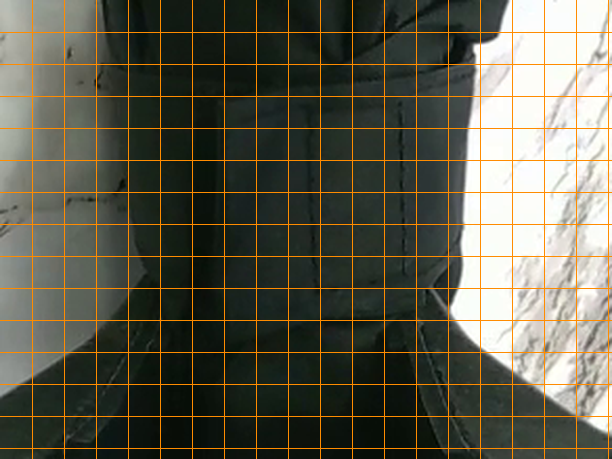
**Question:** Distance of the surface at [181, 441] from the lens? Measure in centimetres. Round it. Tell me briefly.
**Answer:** Approximately 12 cm.

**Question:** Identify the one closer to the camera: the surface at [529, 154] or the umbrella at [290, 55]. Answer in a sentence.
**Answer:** The closer one is the umbrella at [290, 55].

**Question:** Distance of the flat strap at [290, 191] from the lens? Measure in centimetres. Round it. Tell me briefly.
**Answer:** Roughly 11 cm from the viewpoint.

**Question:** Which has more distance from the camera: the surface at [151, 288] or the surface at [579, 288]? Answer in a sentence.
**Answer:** The surface at [579, 288] is the farther one.

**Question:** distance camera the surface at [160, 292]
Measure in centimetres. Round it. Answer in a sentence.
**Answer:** I'd say 12 cm.

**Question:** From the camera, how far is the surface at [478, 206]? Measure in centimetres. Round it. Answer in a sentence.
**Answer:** It's 19 cm away.

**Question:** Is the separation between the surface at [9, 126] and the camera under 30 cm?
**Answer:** yes

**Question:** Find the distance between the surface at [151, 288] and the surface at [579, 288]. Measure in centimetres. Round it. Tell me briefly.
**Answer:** About 13 cm, straight-line.

